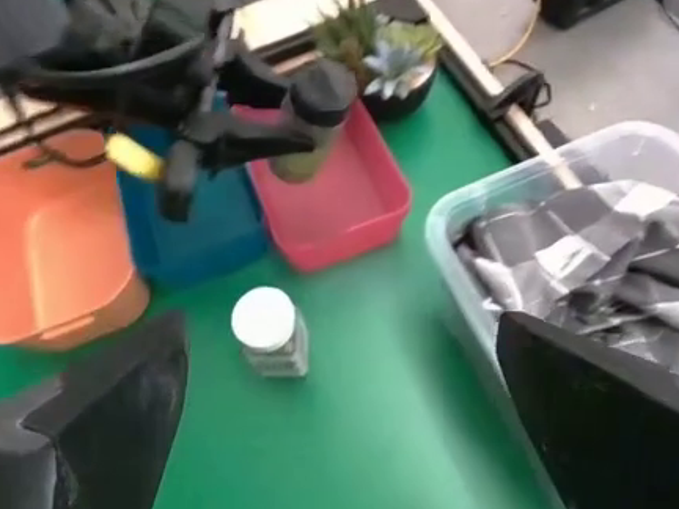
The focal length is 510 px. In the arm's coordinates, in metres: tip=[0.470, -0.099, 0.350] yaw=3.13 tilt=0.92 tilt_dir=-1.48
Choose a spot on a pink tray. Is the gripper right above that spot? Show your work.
Pink tray: at (338, 194)
Spot straight below the gripper: (373, 497)
Gap right in the picture ≈ -0.014 m
Gap up in the picture ≈ 0.287 m
Picture right, in the arm's axes = (cos(yaw), sin(yaw)) = (cos(3.13), sin(3.13)) = (-1.000, 0.012)
Picture up, in the arm's axes = (-sin(yaw), cos(yaw)) = (-0.012, -1.000)
Move = gap right × picture right + gap up × picture up = -0.014 × (-1.000, 0.012) + 0.287 × (-0.012, -1.000) = (0.011, -0.287) m
Goal = tip + move = (0.470, -0.099) + (0.011, -0.287) = (0.481, -0.386) m
Distance to move = √(0.011² + (-0.287)²) = 0.287 m
Lined up (within 0.02 m)? 0.287 ≥ 0.02, so no
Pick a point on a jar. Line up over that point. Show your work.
Jar: at (311, 112)
Spot straight below the gripper: (373, 497)
Gap right in the picture ≈ -0.022 m
Gap up in the picture ≈ 0.218 m
Picture right, in the arm's axes = (cos(yaw), sin(yaw)) = (cos(3.13), sin(3.13)) = (-1.000, 0.012)
Picture up, in the arm's axes = (-sin(yaw), cos(yaw)) = (-0.012, -1.000)
Move = gap right × picture right + gap up × picture up = -0.022 × (-1.000, 0.012) + 0.218 × (-0.012, -1.000) = (0.019, -0.218) m
Goal = tip + move = (0.470, -0.099) + (0.019, -0.218) = (0.489, -0.317) m
Distance to move = √(0.019² + (-0.218)²) = 0.219 m
Lined up before the move (within 0.02 m)? 0.219 ≥ 0.02, so no
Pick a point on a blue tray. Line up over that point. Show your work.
Blue tray: at (201, 227)
Spot straight below the gripper: (373, 497)
Gap right in the picture ≈ -0.160 m
Gap up in the picture ≈ 0.258 m
Picture right, in the arm's axes = (cos(yaw), sin(yaw)) = (cos(3.13), sin(3.13)) = (-1.000, 0.012)
Picture up, in the arm's axes = (-sin(yaw), cos(yaw)) = (-0.012, -1.000)
Move = gap right × picture right + gap up × picture up = -0.160 × (-1.000, 0.012) + 0.258 × (-0.012, -1.000) = (0.157, -0.260) m
Goal = tip + move = (0.470, -0.099) + (0.157, -0.260) = (0.627, -0.359) m
Distance to move = √(0.157² + (-0.260)²) = 0.304 m
Lined up before the move (within 0.02 m)? 0.304 ≥ 0.02, so no
